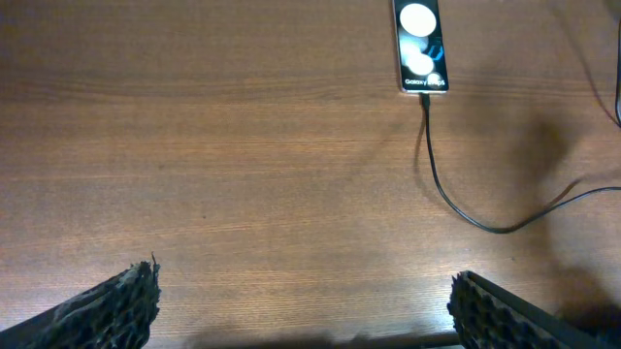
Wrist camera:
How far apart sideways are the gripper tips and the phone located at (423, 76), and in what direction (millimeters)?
162 millimeters to the right

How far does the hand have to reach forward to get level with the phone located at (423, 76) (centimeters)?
Approximately 40.0 centimeters

